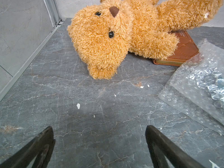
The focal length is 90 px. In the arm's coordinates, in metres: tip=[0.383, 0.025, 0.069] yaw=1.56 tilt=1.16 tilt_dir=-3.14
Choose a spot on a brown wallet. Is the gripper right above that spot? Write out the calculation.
Brown wallet: pixel (184, 50)
Going straight down, the gripper lands at: (100, 144)
Error right in the picture ≈ 0.190 m
Error up in the picture ≈ 0.164 m
Picture right, in the arm's axes = (cos(yaw), sin(yaw)) = (cos(1.56), sin(1.56)) = (0.011, 1.000)
Picture up, in the arm's axes = (-sin(yaw), cos(yaw)) = (-1.000, 0.011)
Move = error right × picture right + error up × picture up = 0.190 × (0.011, 1.000) + 0.164 × (-1.000, 0.011) = (-0.162, 0.192) m
Target = tip + move = (0.383, 0.025) + (-0.162, 0.192) = (0.221, 0.217) m
Distance to move = √((-0.162)² + 0.192²) = 0.251 m
Lined up (within 0.02 m)? 0.251 ≥ 0.02, so no
